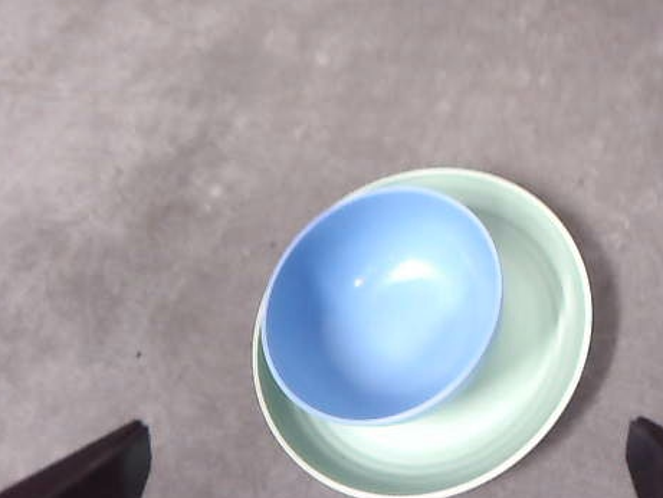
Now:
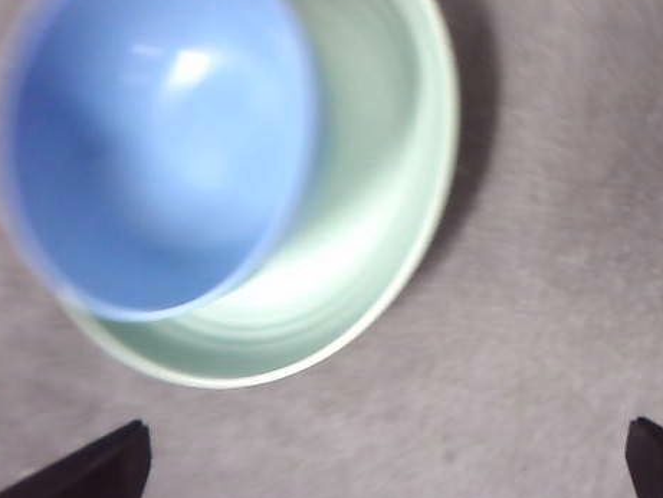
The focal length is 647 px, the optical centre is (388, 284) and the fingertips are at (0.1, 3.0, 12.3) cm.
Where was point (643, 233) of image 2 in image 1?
out of view
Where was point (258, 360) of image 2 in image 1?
[406, 489]
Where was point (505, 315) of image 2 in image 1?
[613, 487]
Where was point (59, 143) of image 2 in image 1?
[300, 306]
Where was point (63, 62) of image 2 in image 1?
[323, 253]
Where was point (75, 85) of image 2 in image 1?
[320, 271]
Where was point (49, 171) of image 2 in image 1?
[290, 320]
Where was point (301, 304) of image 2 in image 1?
[444, 454]
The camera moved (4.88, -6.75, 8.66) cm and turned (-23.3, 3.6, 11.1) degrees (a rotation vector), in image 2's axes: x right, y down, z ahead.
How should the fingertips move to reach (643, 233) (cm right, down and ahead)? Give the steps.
In image 1: out of view, so can't triangulate
Estimated depth ≈ 23.0 cm
Right of the camera = (x - centre x) × depth / focal length = (643 - 388) × 23.0 / 647 = 9.1 cm
Down from the camera = (y - centre y) × depth / focal length = (233 - 284) × 23.0 / 647 = -1.8 cm
From the fingertips = (right, down, depth) - fingertips = (9.1, -1.8, 23.0) - (0.1, 3.0, 12.3) = (9.0, -4.8, 10.7) cm
Between the fingers? no
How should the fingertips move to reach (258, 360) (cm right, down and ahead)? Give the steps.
In image 1: (406, 489)
Lens distortion: small
Corrected for the turn = (406, 489) rotated by (23.3, -3.6, -11.1) degrees = (378, 218)
Parallax in y = 218 - 360 = -142 px
Pixels from centre = 218 - 284 = -66 px
Depth = (focal length × move down - pixels from centre × move ahead) / parallax = (647 × (-6.75) - (-66) × 8.66) / (-142) = (-4367.25 - (-571.56)) / (-142) = -3795.69 / (-142) = 26.7 cm
Right of the camera = (x - centre x) × depth / focal length = (258 - 388) × 26.7 / 647 = -5.4 cm
Down from the camera = (y - centre y) × depth / focal length = (360 - 284) × 26.7 / 647 = 3.1 cm
From the fingertips = (right, down, depth) - fingertips = (-5.4, 3.1, 26.7) - (0.1, 3.0, 12.3) = (-5.5, 0.1, 14.4) cm
Between the fingers? no
